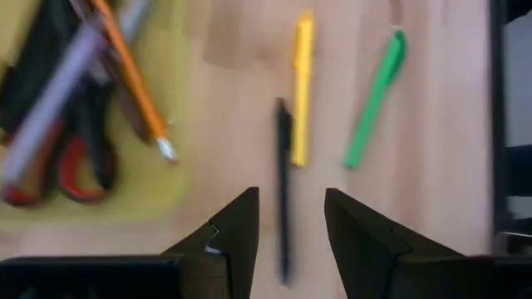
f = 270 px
### If the orange pencil near (133, 75) were pushed straight toward the pale purple marker near (50, 108), which way would it move from the camera's view, right or left? Return JSON.
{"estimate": "left"}

### Counting objects from the left edge of the photo, would the orange pencil near (133, 75) be counted before the pale purple marker near (50, 108)? Return JSON.
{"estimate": "no"}

### Trimming the picture strip by strip from its top, does the orange pencil near (133, 75) survive longer than the black pen near (283, 166)? Return JSON.
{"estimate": "no"}

